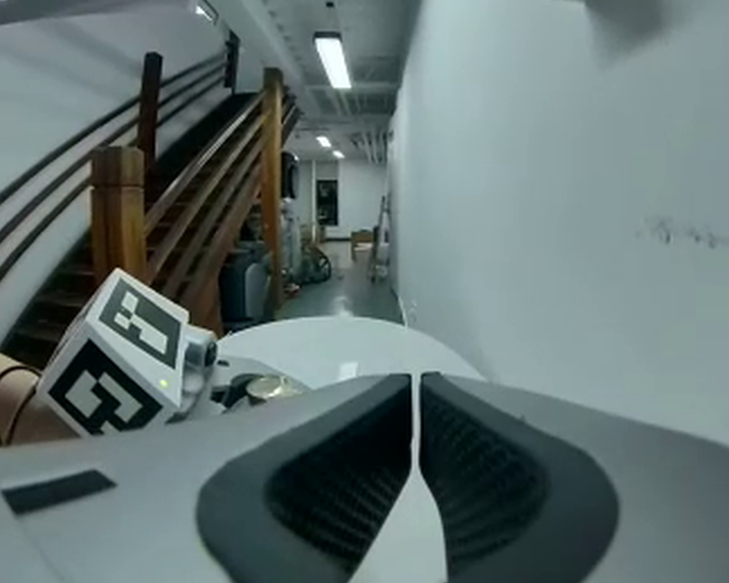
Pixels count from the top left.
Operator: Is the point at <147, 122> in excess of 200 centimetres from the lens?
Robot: yes
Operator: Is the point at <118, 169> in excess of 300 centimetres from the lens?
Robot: no
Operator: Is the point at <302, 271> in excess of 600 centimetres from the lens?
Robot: no
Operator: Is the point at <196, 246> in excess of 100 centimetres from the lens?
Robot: yes
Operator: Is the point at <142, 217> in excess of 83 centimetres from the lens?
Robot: yes
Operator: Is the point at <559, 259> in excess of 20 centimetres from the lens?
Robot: yes
